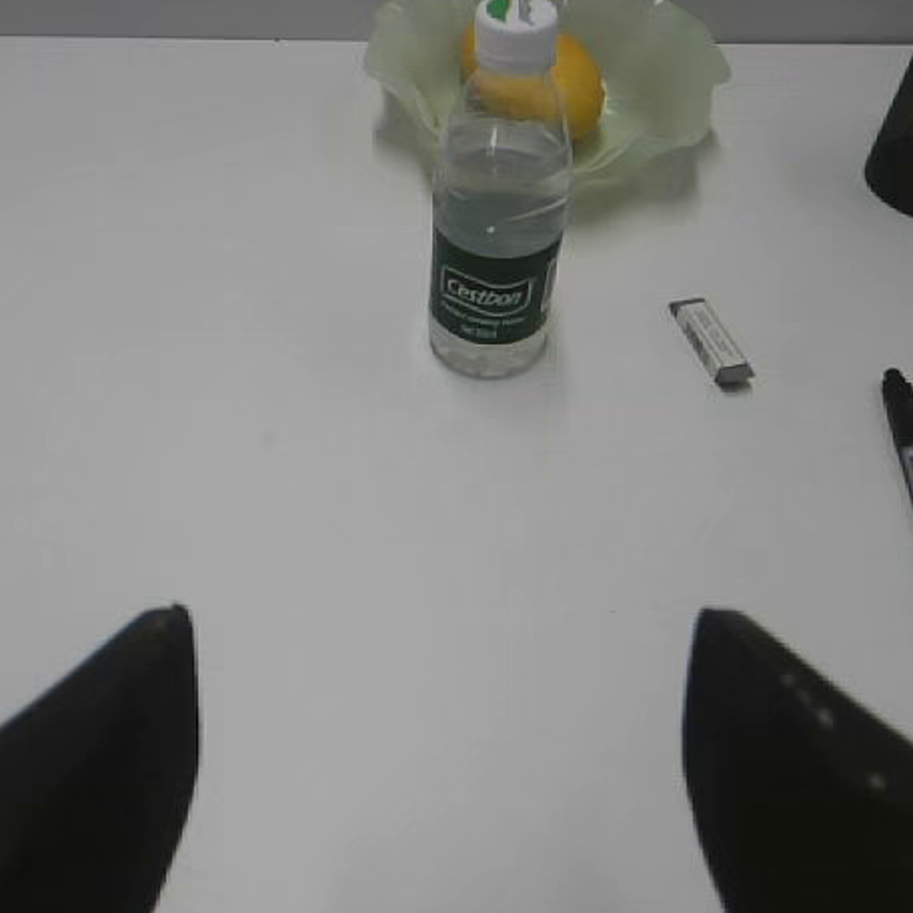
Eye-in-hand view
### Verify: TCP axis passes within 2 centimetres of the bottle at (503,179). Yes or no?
no

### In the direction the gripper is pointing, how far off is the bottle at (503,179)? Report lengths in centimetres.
30.9 centimetres

